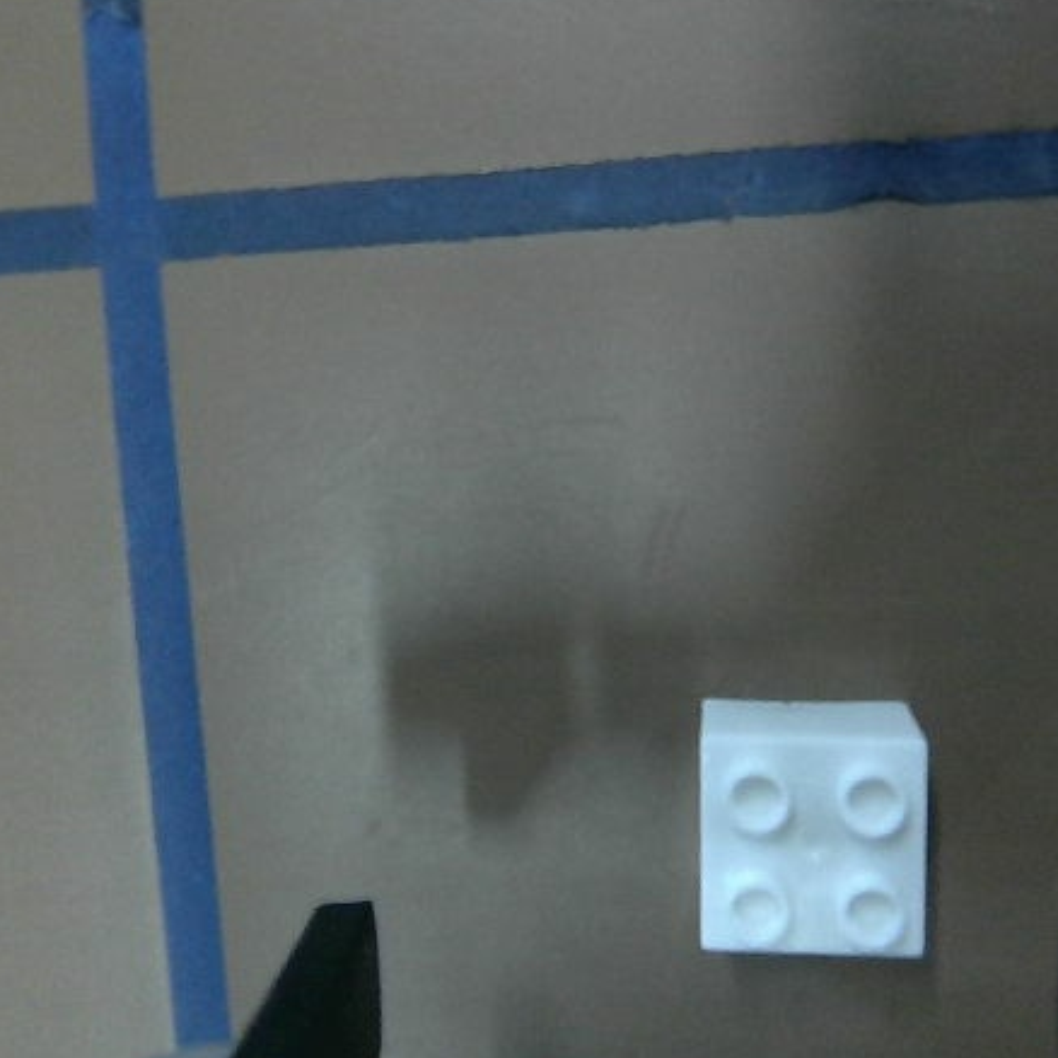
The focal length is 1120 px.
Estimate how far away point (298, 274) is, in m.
0.171
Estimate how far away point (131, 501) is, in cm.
17.7
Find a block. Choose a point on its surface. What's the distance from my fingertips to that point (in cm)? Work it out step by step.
Where the fingertips would meet: at (725, 910), depth ≈ 16.0 cm
Block: at (812, 783), depth ≈ 16.1 cm
Ahead = object depth - fingertip depth = 16.1 - 16.0 = 0.1 cm
Right of the fingertips ≈ 1.3 cm
Down from the fingertips ≈ -1.8 cm
Distance = √(ahead² + right² + down²) = √(0.1² + 1.3² + (-1.8)²) = 2.2 cm
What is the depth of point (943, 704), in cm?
16.8
